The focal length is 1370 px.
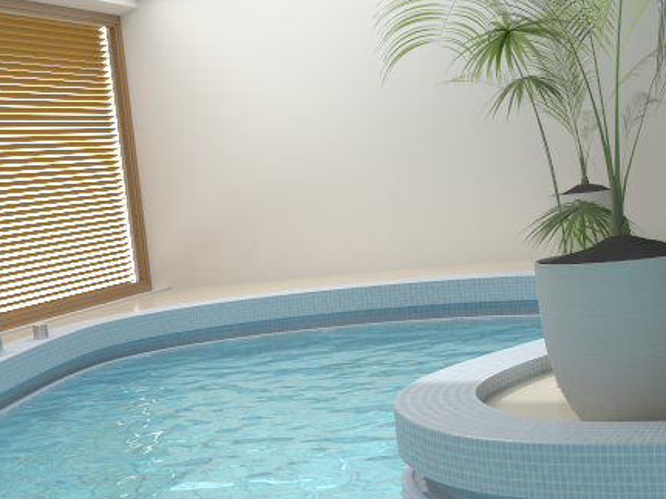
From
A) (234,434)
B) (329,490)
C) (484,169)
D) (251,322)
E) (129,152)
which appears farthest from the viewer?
(129,152)

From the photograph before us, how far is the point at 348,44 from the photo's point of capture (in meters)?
14.2

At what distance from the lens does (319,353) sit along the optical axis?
10.3 meters

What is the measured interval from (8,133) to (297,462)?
748cm

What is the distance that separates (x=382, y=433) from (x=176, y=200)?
832 cm

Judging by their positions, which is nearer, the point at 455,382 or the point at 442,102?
the point at 455,382

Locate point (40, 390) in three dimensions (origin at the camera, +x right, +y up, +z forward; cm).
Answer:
(-211, -101, 975)

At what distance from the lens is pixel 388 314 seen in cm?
1190

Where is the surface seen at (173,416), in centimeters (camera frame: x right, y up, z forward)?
(-95, -99, 809)

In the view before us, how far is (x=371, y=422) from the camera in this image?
23.8 feet

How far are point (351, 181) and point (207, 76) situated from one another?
1.94 m

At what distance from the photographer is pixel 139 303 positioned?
1346cm

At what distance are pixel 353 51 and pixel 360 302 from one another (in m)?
3.40

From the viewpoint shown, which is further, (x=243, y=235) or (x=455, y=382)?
(x=243, y=235)

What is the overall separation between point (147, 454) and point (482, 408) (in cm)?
217

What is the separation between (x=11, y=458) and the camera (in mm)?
7246

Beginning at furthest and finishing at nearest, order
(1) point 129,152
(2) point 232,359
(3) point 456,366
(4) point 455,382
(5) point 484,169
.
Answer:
1. (1) point 129,152
2. (5) point 484,169
3. (2) point 232,359
4. (3) point 456,366
5. (4) point 455,382

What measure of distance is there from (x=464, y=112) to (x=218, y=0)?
9.44 ft

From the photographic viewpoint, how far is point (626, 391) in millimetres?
5138

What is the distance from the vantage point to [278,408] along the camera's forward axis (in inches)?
315

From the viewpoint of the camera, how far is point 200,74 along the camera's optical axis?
14.7 metres

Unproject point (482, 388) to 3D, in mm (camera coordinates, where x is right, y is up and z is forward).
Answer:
(664, -620, 6136)
